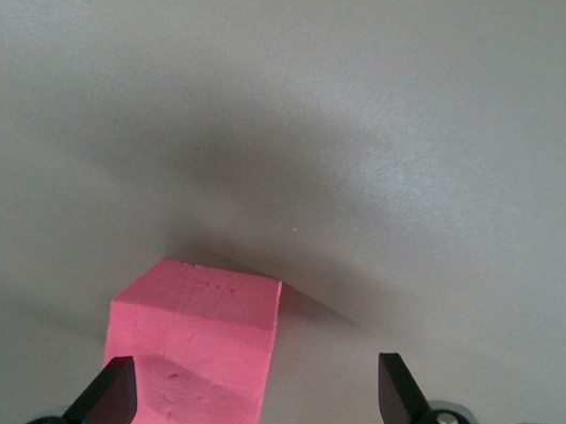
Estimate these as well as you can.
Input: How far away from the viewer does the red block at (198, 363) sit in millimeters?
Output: approx. 147 millimeters
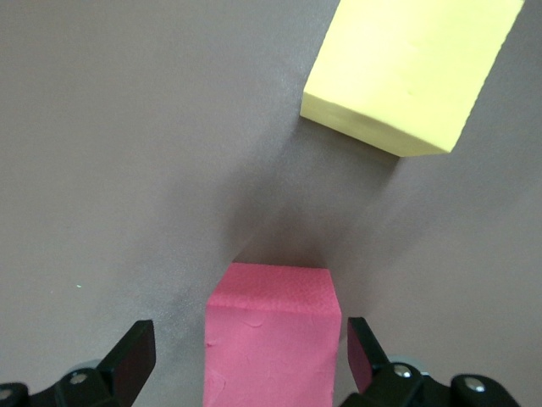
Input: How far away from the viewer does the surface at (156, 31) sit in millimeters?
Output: approx. 184 millimeters
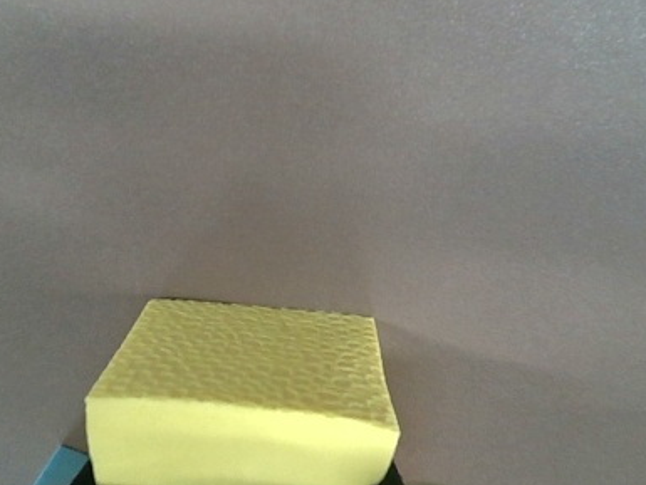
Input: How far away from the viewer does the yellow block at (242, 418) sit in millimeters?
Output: approx. 115 millimeters
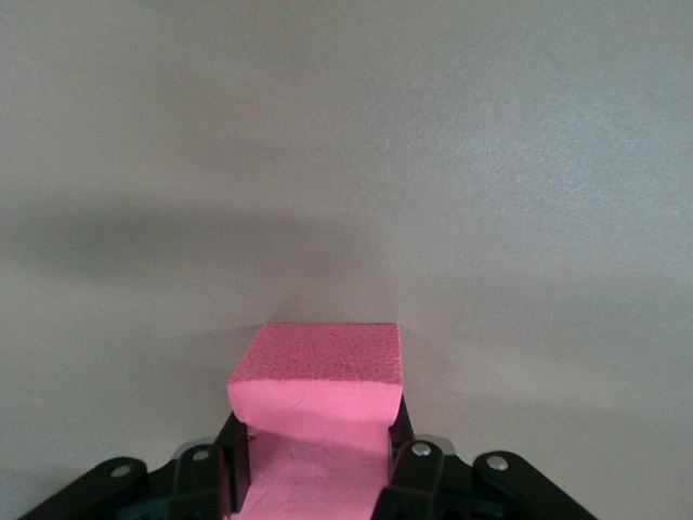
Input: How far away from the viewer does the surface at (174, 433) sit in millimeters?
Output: approx. 195 millimeters
